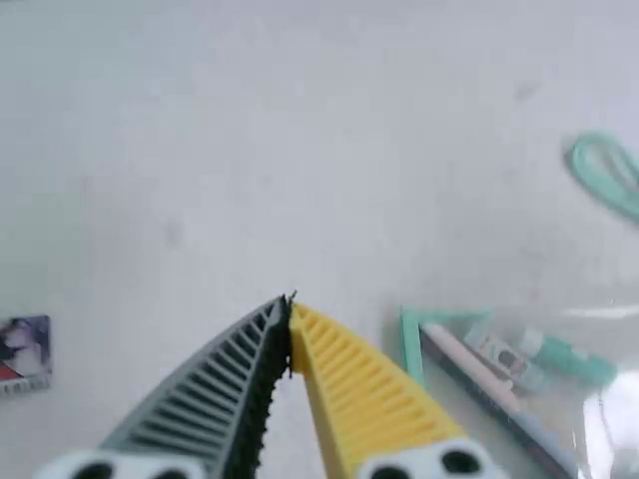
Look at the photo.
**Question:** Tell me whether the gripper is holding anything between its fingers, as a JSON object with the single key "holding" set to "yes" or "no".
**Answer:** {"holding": "no"}

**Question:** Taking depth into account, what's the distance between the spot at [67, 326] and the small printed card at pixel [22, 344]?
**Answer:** About 3.1 centimetres.

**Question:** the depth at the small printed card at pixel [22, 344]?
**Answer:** About 31.1 centimetres.

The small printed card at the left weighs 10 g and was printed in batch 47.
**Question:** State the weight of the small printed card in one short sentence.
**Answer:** The small printed card weighs 10 g.

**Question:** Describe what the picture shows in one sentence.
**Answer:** A gripper with one black and one yellow finger is above a pale surface with a small printed card at the left, a clear and mint-green case of slim items at the lower right, and a mint-green loop at the right edge.

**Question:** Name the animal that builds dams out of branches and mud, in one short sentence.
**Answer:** Beavers build dams out of branches and mud.

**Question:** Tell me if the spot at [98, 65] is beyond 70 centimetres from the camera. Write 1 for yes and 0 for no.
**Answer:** 0

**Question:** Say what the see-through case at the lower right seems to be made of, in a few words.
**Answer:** Clear plastic

